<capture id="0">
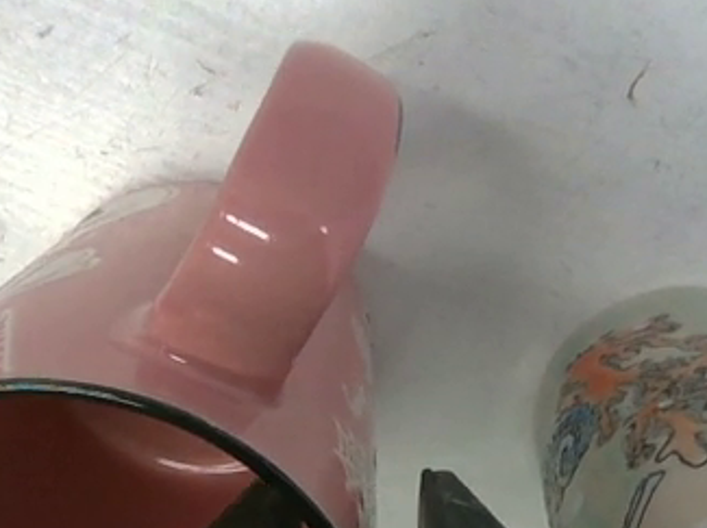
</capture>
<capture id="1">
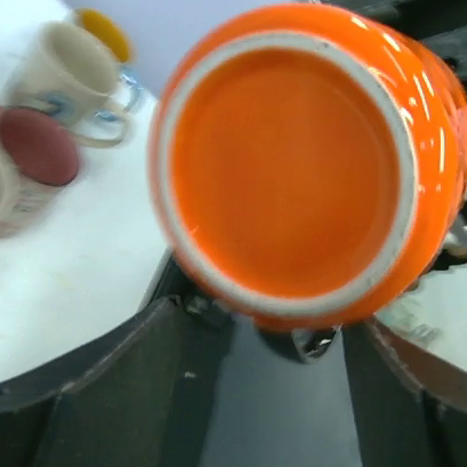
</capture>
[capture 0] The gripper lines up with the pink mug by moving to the left.
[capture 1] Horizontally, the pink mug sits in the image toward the left.
